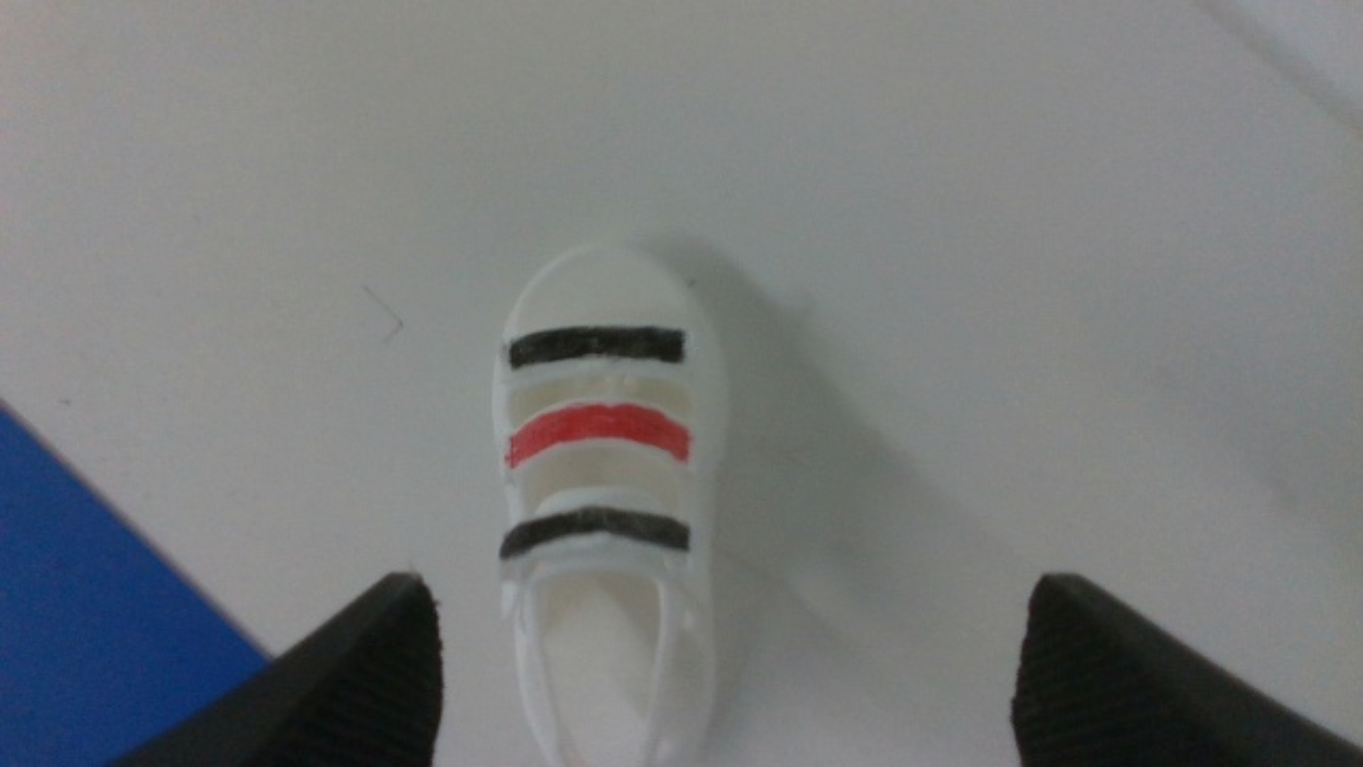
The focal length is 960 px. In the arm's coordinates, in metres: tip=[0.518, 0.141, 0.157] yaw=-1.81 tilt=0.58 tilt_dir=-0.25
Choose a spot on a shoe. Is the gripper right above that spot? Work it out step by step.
Shoe: at (608, 382)
Going straight down, the gripper lands at: (704, 630)
Gap right in the image: about -0.021 m
Gap up in the image: about 0.052 m
Image right, in the arm's axes = (cos(yaw), sin(yaw)) = (cos(-1.81), sin(-1.81)) = (-0.237, -0.972)
Image up, in the arm's axes = (-sin(yaw), cos(yaw)) = (0.972, -0.237)
Move = gap right * image right + gap up * image up = -0.021 * (-0.237, -0.972) + 0.052 * (0.972, -0.237) = (0.056, 0.008) m
Goal = tip + move = (0.518, 0.141) + (0.056, 0.008) = (0.574, 0.149) m
Distance to move = sqrt(0.056^2 + 0.008^2) = 0.057 m
Lined up (within 0.02 m)? 0.057 >= 0.02, so no
